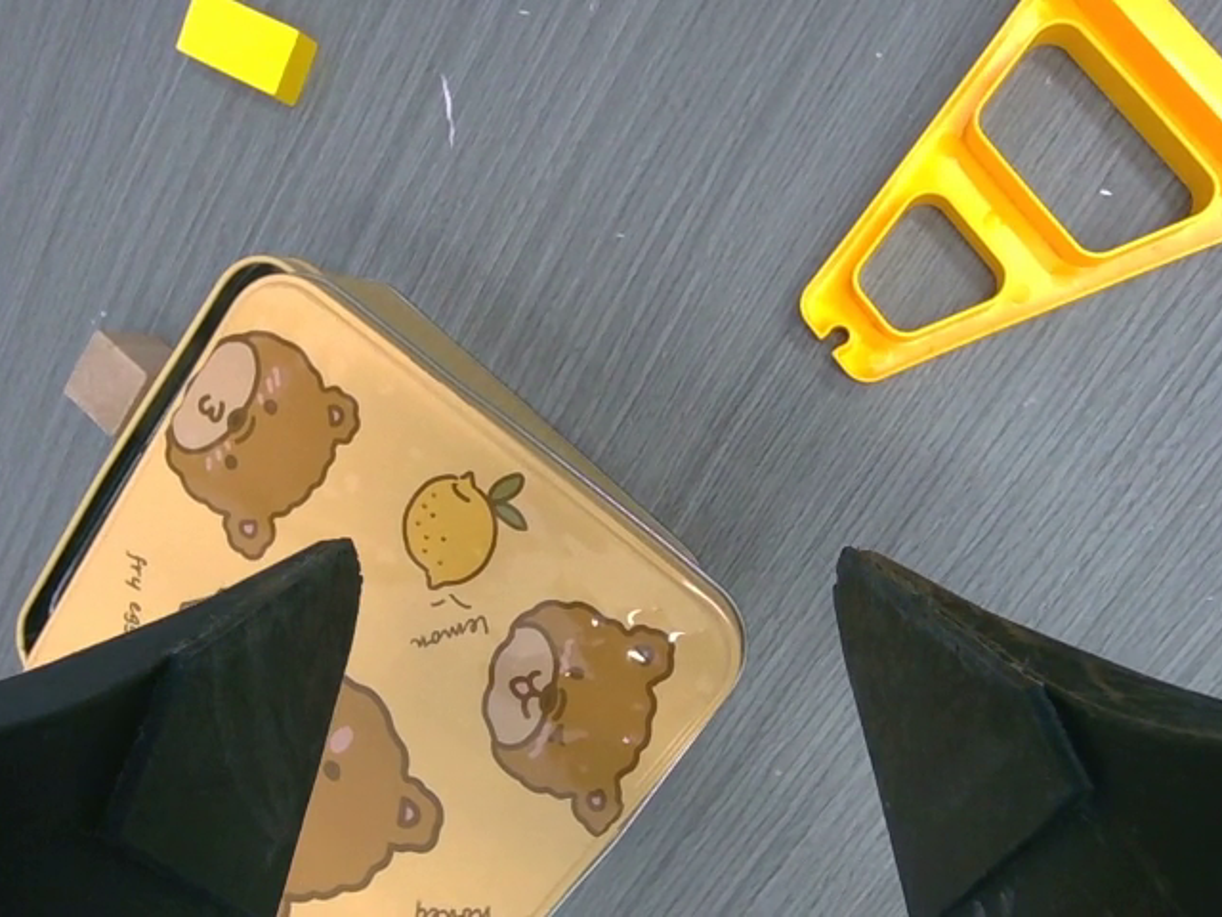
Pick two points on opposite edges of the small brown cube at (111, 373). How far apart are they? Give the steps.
True size ~ 3.6 cm
Edges: (86, 412), (139, 332)
Size in pixels = sqrt((139 - 86)**2 + (412 - 332)**2) = 96 px
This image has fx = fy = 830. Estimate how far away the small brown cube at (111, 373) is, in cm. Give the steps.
Depth = focal length * true size / size in pixels = 830 * 3.6 / 96 = 31.1 cm
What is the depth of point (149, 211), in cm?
33.6
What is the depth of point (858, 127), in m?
0.256
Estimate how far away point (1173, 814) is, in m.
0.061
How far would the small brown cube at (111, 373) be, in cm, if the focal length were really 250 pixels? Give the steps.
Depth = focal length * true size / size in pixels = 250 * 3.6 / 96 = 9.4 cm
